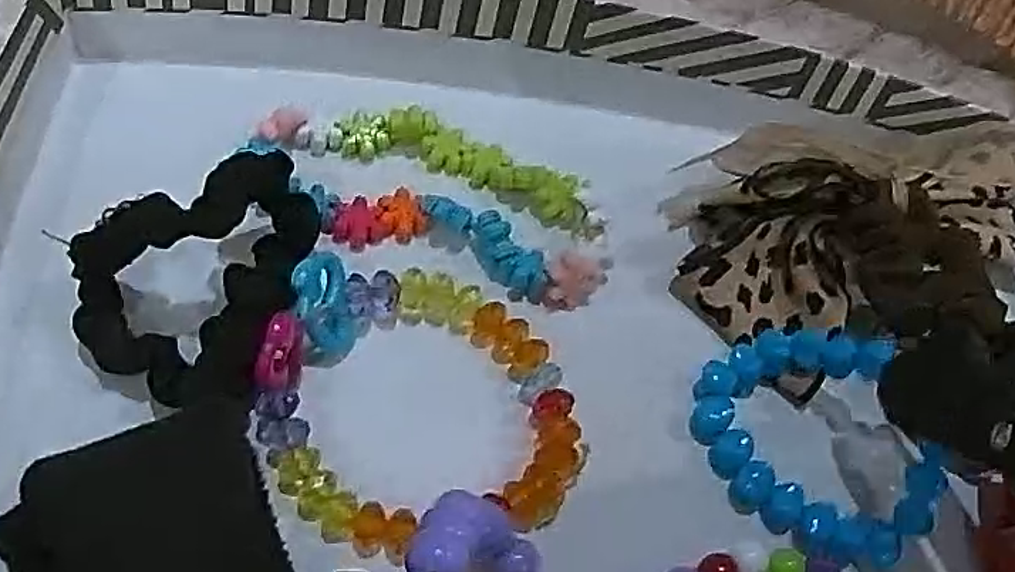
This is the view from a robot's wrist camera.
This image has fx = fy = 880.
After the wrist spins the camera 180 degrees about its viewing axis, where does the black scrunchie appear, right or left? right
Gust hitting the black scrunchie on its centre-facing side: would it move left or right in the photo? left
